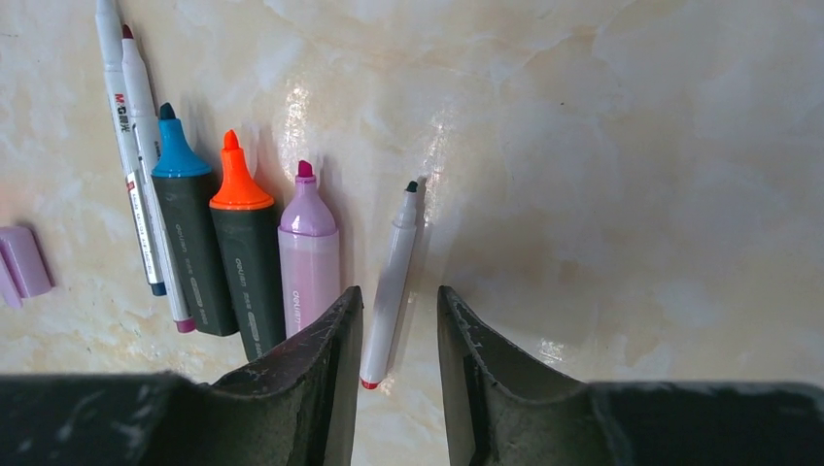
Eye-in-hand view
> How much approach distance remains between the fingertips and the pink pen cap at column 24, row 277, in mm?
53 mm.
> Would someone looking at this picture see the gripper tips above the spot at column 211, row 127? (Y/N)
N.
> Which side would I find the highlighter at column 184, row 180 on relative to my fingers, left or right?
Left.
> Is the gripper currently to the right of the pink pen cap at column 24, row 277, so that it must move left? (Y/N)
Y.
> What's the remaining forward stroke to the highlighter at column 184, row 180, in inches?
1.6 in.
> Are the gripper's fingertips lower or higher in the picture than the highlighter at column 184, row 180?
Lower.
